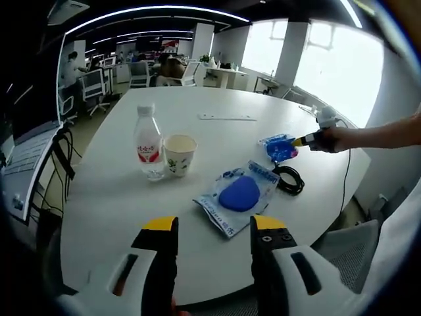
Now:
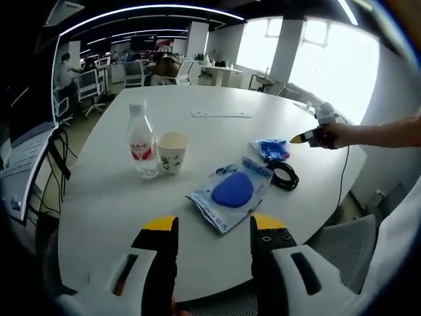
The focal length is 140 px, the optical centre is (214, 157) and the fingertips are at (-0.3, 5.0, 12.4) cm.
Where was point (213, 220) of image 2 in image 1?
[220, 224]
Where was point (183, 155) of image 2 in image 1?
[191, 158]
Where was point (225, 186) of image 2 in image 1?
[232, 190]
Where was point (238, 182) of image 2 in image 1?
[245, 185]
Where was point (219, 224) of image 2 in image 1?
[225, 228]
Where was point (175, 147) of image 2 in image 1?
[183, 150]
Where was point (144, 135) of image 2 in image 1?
[152, 138]
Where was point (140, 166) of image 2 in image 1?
[146, 169]
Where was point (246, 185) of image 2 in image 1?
[252, 189]
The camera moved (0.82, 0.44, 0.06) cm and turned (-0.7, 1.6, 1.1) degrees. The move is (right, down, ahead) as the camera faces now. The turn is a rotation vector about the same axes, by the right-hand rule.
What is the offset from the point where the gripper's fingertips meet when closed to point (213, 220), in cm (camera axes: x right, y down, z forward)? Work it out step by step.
Same point in image 1: (220, 224)
Lens distortion: small
Corrected for the turn = (220, 224) rotated by (0.7, -1.6, -1.1) degrees = (217, 222)
Shift in x = 217 - 213 = 4 px, too small to triangulate
Depth: about 23.3 cm
Right of the camera: about -0.2 cm
Down from the camera: about 11.4 cm
From the fingertips = (right, down, depth) - fingertips = (-0.2, 11.4, 23.3) - (-0.3, 5.0, 12.4) = (0.1, 6.4, 10.9) cm
Would closing now pinch that exact spot? no
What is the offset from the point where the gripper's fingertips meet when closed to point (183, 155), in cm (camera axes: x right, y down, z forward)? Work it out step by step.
Same point in image 1: (191, 158)
Lens distortion: small
Corrected for the turn = (191, 158) rotated by (0.7, -1.6, -1.1) degrees = (187, 157)
Shift in x = 187 - 183 = 4 px, too small to triangulate
Depth: about 29.8 cm
Right of the camera = (x - centre x) * depth / focal length = (183 - 214) * 29.8 / 140 = -6.6 cm
Down from the camera = (y - centre y) * depth / focal length = (155 - 157) * 29.8 / 140 = -0.4 cm
From the fingertips = (right, down, depth) - fingertips = (-6.6, -0.4, 29.8) - (-0.3, 5.0, 12.4) = (-6.3, -5.4, 17.4) cm
Would closing now pinch that exact spot? no
